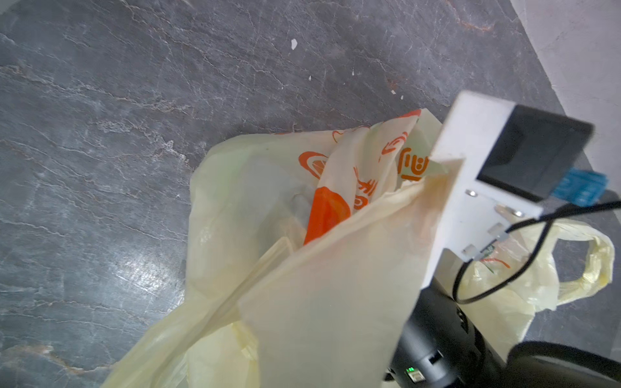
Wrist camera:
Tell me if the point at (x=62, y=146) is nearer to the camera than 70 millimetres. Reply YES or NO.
NO.

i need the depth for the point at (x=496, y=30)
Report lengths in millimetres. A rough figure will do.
335

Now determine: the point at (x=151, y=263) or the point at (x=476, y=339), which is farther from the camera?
point at (x=151, y=263)

